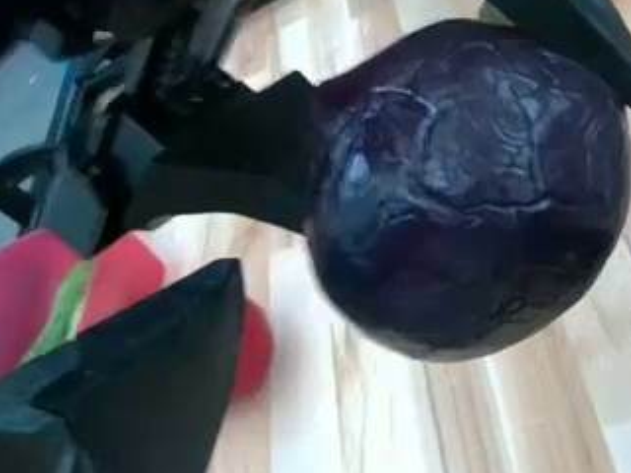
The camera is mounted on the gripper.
Operator: teleop here, will the dark purple wrinkled ball fit between the pads at 100 mm open? Format: JSON
Robot: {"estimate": true}
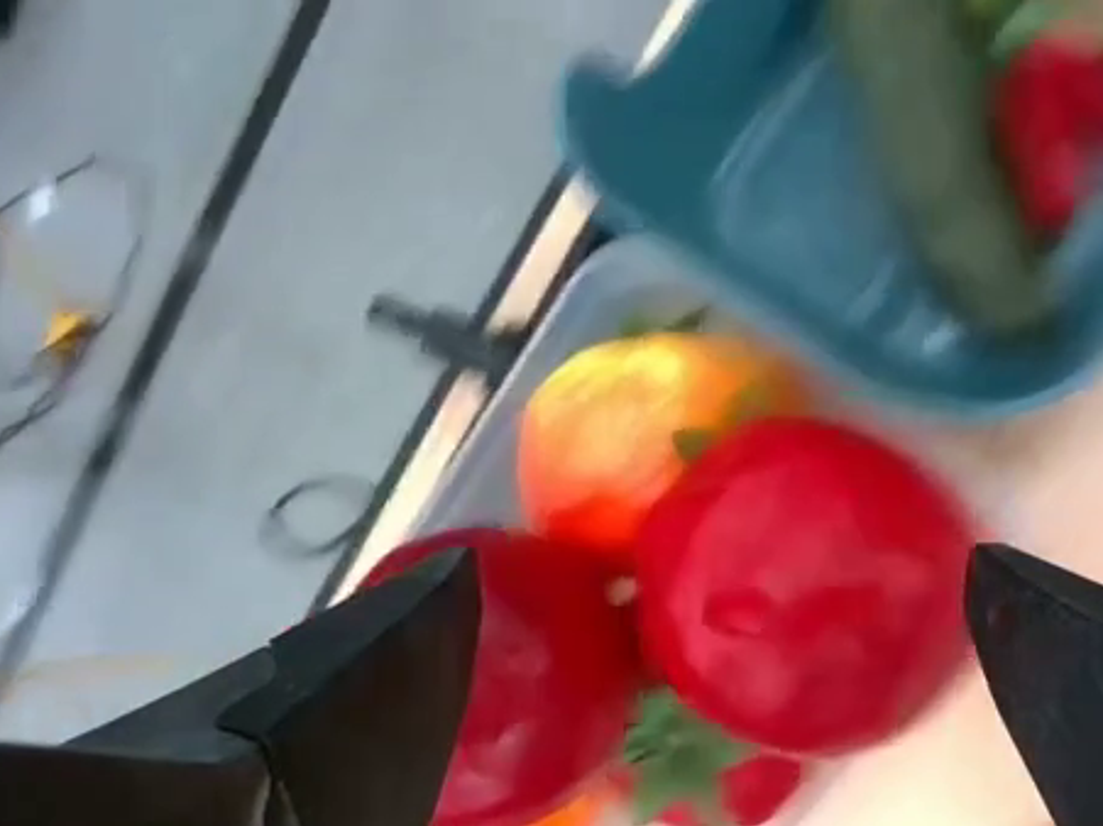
Operator: teleop here, will the red tomato at 803,538 fit between the pads at 100 mm open? Format: JSON
Robot: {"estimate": true}
